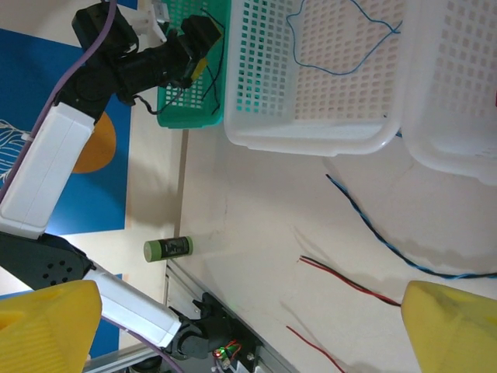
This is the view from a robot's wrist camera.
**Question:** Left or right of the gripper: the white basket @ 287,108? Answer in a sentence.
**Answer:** For the white basket @ 287,108, it's right.

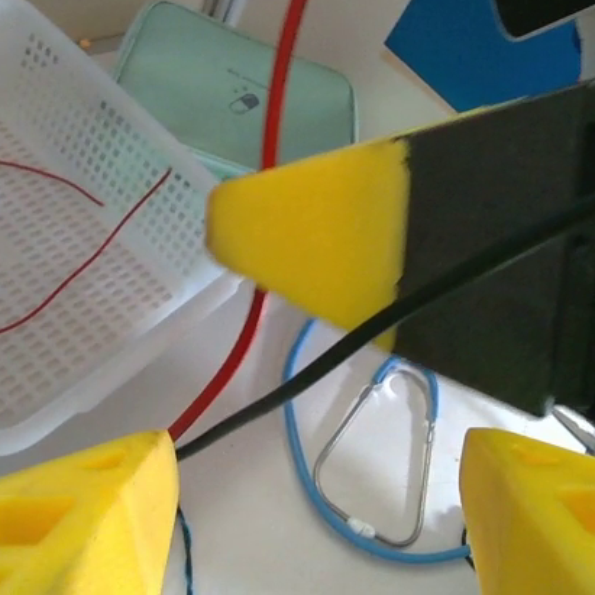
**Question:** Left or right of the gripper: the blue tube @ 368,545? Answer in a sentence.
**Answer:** For the blue tube @ 368,545, it's right.

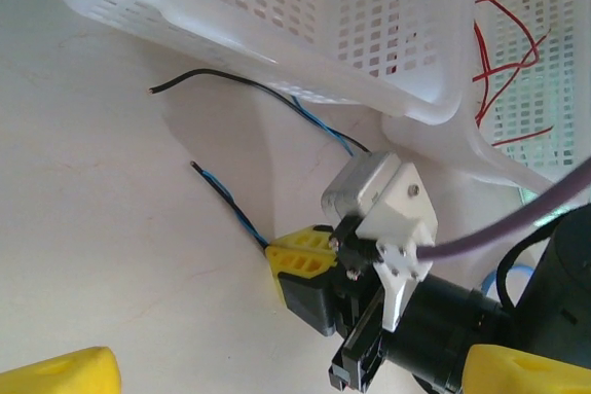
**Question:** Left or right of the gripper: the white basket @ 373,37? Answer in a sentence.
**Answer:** For the white basket @ 373,37, it's right.

